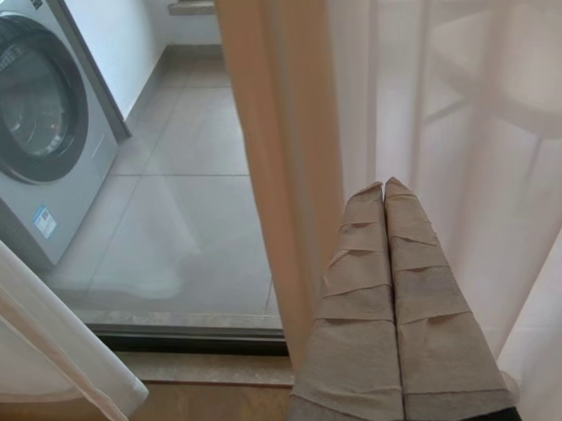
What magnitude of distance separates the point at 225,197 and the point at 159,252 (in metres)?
0.30

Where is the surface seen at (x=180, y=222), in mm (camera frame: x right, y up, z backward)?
(-338, -44, -1656)

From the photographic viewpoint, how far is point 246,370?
1.27 metres

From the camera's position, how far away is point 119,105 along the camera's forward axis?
1904 mm

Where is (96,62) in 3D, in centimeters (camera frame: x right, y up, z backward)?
(-64.6, 52.5, -175.0)

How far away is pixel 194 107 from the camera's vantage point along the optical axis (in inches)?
80.98

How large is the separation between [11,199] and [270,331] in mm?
798

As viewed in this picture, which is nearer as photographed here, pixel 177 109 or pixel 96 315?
pixel 96 315

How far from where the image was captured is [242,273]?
1482 millimetres

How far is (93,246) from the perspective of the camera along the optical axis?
1639 millimetres

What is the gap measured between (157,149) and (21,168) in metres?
0.59

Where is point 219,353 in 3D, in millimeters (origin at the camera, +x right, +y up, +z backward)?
(-163, -402, -1303)

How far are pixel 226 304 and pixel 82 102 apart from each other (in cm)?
83.1

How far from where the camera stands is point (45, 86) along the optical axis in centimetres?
148.2

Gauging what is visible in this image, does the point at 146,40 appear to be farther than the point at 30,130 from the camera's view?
Yes

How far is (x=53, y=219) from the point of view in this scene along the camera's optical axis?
153.8 centimetres

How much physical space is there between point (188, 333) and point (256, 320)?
0.19 meters

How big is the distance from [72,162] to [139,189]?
0.843ft

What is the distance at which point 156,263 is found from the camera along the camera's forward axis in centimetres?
155.5

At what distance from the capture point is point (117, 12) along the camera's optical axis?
1899 mm
